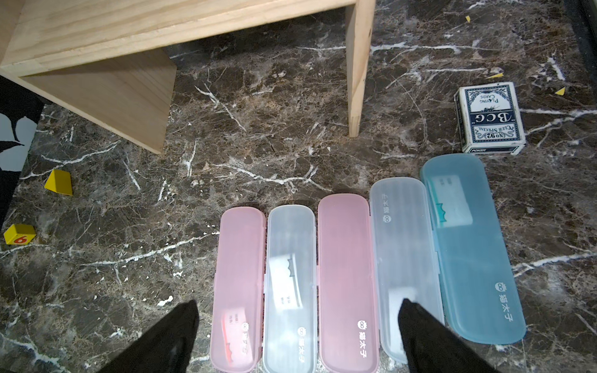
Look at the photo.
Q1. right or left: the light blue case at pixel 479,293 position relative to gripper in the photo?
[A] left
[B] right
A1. [B]

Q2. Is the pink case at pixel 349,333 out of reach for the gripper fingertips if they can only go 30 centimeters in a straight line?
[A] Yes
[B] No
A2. [B]

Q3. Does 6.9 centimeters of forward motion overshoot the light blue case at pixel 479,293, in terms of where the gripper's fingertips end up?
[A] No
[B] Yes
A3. [A]

